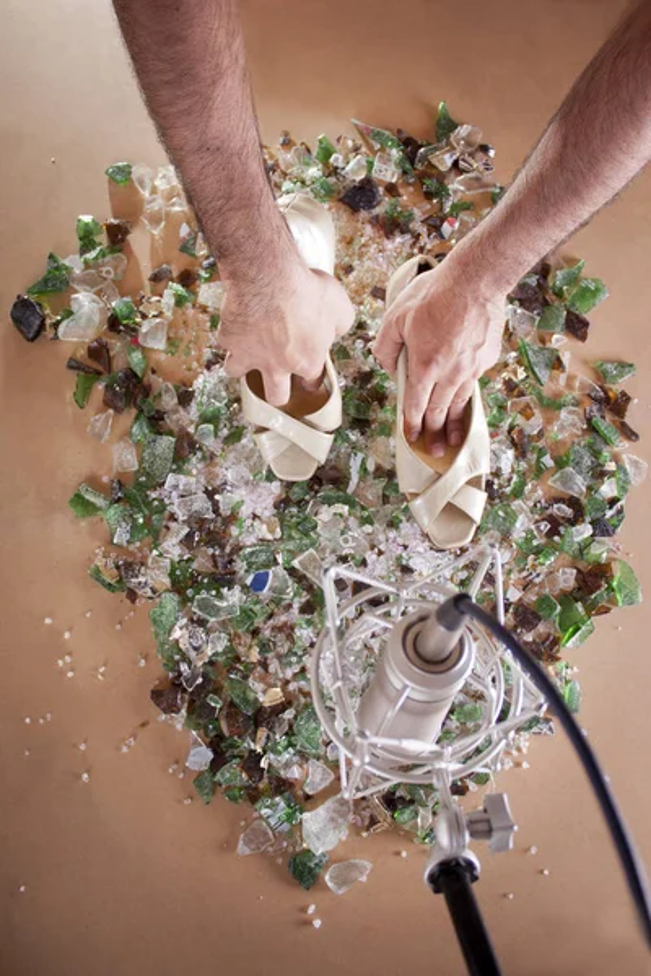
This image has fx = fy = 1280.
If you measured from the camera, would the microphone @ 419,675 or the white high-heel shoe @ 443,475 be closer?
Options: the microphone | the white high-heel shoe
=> the microphone
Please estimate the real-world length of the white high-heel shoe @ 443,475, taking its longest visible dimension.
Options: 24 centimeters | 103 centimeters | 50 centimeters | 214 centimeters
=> 24 centimeters
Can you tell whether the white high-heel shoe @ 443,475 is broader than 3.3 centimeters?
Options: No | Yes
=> Yes
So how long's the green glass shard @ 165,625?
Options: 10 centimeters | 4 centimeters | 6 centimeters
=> 6 centimeters
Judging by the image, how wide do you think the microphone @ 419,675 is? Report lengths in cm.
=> 5 centimeters
